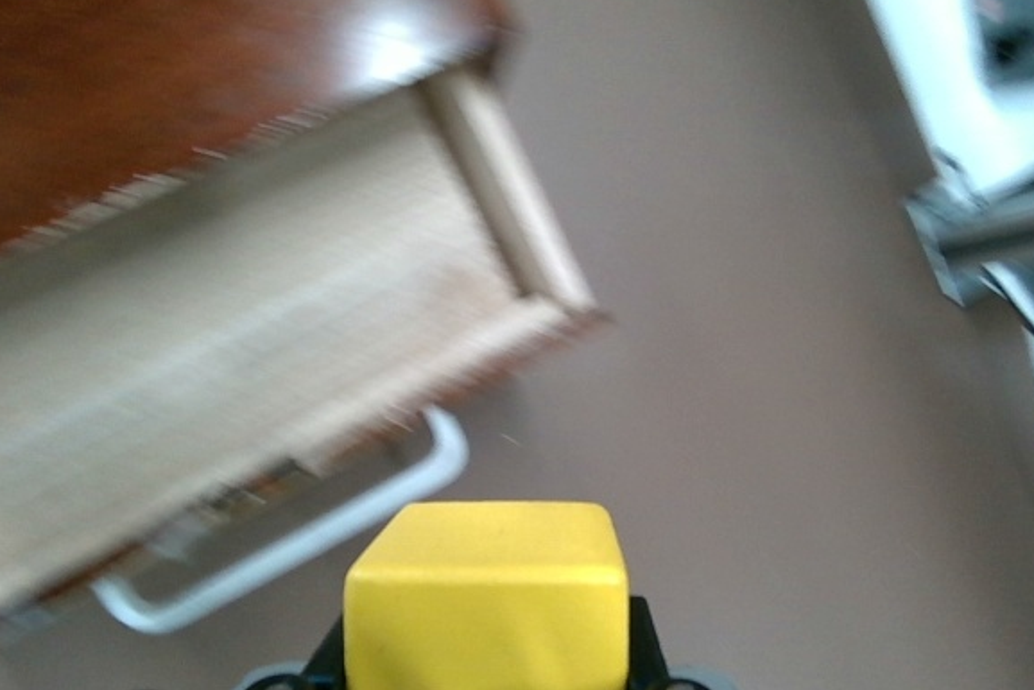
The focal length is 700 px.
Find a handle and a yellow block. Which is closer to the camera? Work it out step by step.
Handle: at (156, 619), depth: about 28.9 cm
Yellow block: at (486, 610), depth: about 12.1 cm
Depths: 12.1 < 28.9
Closer to the camera: yellow block
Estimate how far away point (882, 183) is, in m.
0.55
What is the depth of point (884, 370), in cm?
54.5
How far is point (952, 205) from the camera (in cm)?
56.2
